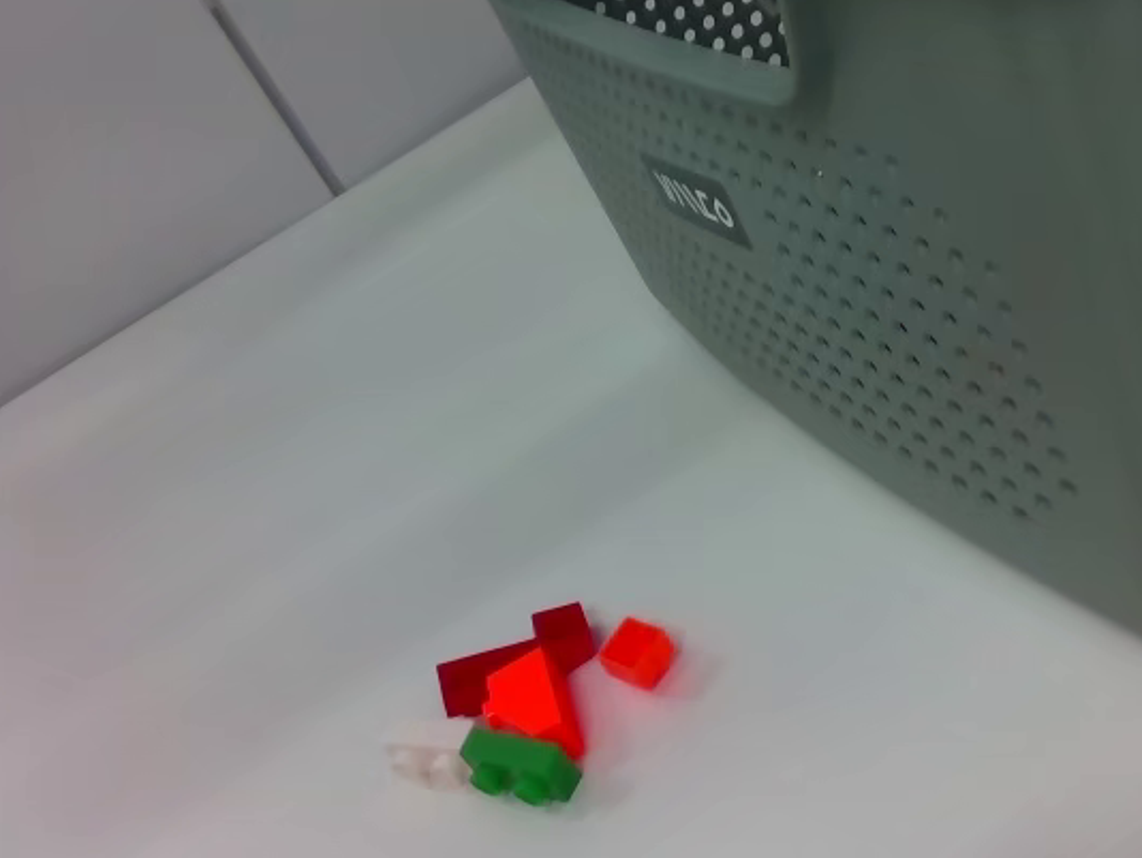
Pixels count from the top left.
How wide is the small red block at pixel (638,653) from the gripper's point of view?
[A] 35 mm [B] 113 mm [C] 63 mm [D] 19 mm
[D]
Tell me the distance from the camera to the small red block at pixel (638,653).
[A] 369 mm [B] 194 mm
[A]
